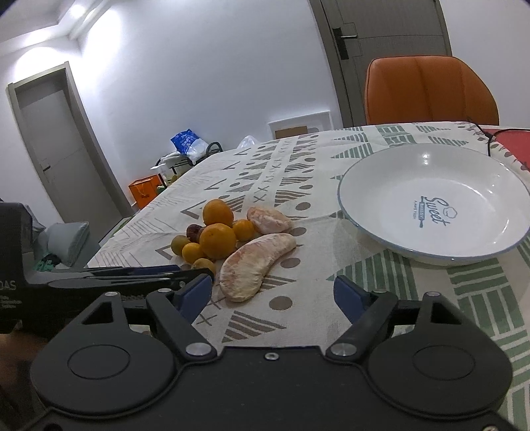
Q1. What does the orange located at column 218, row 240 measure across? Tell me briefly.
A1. Just about 4.0 centimetres.

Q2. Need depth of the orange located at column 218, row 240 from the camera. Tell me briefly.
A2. 25.0 centimetres or so.

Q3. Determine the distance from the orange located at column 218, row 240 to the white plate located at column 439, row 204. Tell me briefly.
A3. roughly 23.7 centimetres

